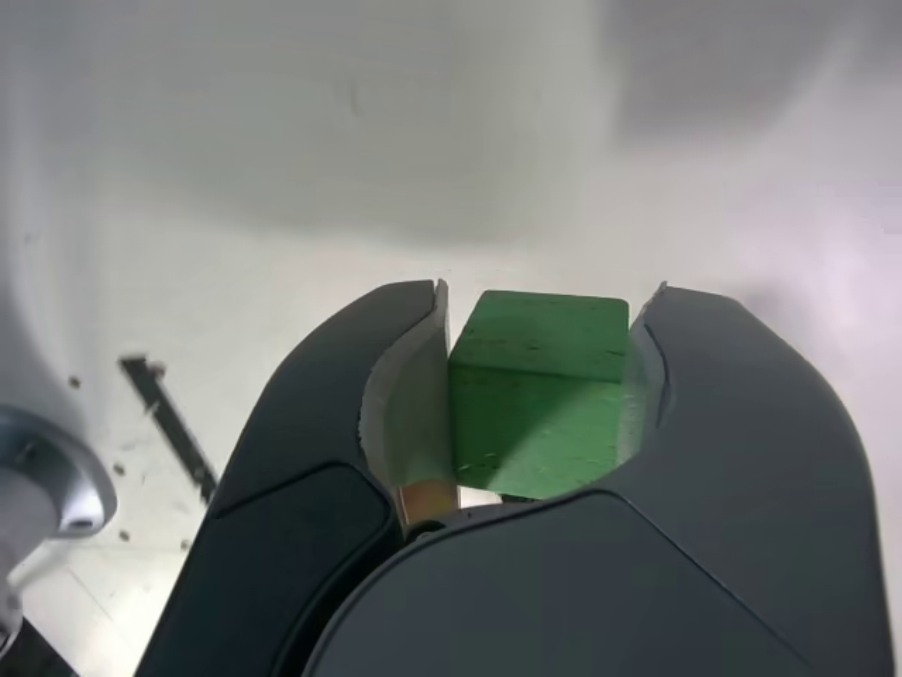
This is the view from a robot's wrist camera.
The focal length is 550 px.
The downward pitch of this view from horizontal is 57°.
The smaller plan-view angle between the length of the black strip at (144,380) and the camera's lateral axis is 73°.
